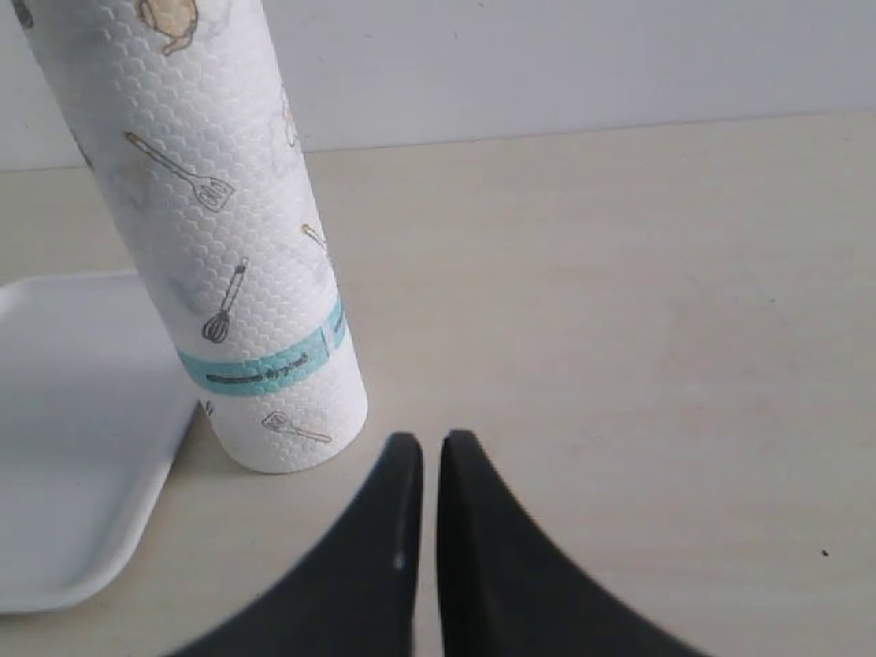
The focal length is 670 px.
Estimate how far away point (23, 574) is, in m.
0.310
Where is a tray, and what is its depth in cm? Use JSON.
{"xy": [99, 400], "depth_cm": 40.2}
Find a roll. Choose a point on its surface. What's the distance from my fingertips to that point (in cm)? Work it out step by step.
Where the fingertips would meet: pixel (432, 479), depth ≈ 12.0 cm
Roll: pixel (169, 89), depth ≈ 22.6 cm
Forward = object depth − fingertip depth = 22.6 − 12.0 = 10.6 cm
Right of the fingertips ≈ -8.8 cm
Down from the fingertips ≈ -10.2 cm
Distance = √(forward² + right² + down²) = √(10.6² + (-8.8)² + (-10.2)²) = 17.1 cm
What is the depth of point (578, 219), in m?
0.523
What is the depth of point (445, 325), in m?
0.431
